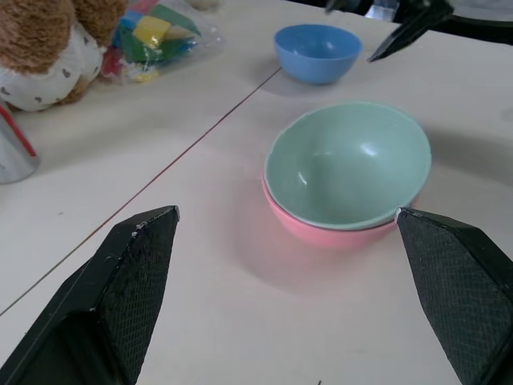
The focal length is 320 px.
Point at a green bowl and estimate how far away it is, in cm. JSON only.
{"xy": [351, 162], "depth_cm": 30.2}
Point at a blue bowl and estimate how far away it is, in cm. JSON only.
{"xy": [303, 58], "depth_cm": 40.5}
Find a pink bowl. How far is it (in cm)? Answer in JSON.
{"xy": [314, 236], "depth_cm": 23.2}
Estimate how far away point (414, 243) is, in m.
0.090
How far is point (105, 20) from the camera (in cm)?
37.0
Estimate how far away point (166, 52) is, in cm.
45.8
